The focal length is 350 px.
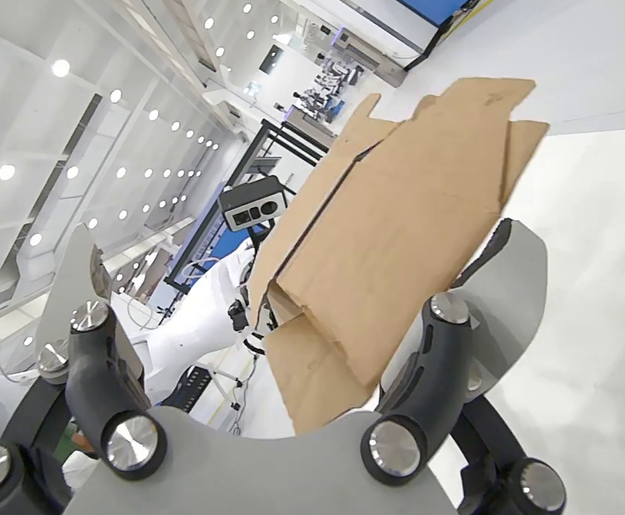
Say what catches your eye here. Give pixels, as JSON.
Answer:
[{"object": "carton", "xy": [388, 225]}]

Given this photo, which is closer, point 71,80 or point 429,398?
point 429,398

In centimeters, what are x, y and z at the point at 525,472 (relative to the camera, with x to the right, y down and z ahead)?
(4.3, 4.4, 7.9)

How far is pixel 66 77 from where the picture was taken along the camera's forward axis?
3.655m

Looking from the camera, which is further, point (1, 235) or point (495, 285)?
point (1, 235)

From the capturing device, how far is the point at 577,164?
373 mm

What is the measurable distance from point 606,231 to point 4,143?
4.999 m

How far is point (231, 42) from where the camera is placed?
17.315 feet

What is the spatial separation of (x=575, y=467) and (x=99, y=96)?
5.619 m

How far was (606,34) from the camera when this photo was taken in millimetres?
1500

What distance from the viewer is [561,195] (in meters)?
0.376

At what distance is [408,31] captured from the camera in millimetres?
3459

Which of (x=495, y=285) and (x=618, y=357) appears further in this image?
(x=618, y=357)

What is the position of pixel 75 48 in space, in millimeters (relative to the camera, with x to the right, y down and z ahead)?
(-2842, -2450, 3557)

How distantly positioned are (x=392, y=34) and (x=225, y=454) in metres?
4.226

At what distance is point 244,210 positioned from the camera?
1.111 feet

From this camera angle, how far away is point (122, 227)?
6.213m

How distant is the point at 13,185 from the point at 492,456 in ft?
17.640
